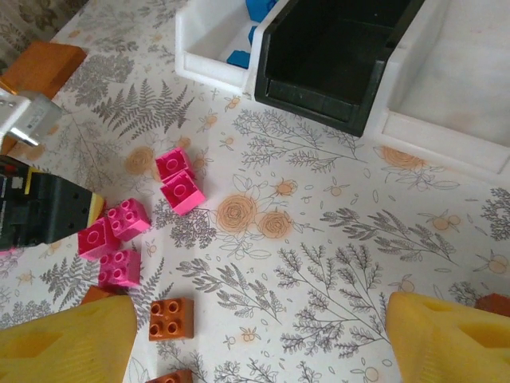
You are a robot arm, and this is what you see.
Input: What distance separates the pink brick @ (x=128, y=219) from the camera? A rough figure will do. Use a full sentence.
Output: In this image, the depth of the pink brick @ (x=128, y=219) is roughly 31 cm.
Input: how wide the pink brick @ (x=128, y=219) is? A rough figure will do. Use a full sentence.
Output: The physical width of the pink brick @ (x=128, y=219) comes out to 4 cm.
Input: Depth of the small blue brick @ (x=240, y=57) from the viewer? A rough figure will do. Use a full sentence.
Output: The camera's distance to the small blue brick @ (x=240, y=57) comes out to 35 cm.
